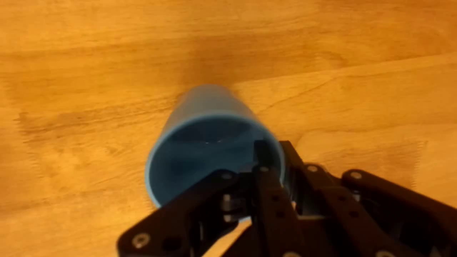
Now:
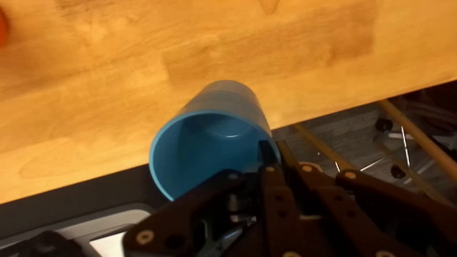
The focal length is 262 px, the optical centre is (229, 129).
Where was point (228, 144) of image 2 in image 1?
moved
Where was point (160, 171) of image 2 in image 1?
moved
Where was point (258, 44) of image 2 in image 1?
hidden
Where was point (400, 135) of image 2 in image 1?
hidden
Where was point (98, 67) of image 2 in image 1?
[63, 200]
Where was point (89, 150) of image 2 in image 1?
out of view
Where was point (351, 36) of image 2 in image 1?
hidden
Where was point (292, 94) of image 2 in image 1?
hidden
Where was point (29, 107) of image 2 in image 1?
out of view
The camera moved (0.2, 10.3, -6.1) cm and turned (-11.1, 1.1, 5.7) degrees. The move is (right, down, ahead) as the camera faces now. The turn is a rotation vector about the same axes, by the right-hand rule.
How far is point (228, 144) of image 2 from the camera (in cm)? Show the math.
In image 1: it moved, so can't triangulate
Depth by eye ≈ 23.3 cm
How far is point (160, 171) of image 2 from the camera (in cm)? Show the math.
In image 1: it moved, so can't triangulate
Depth by eye ≈ 15.9 cm
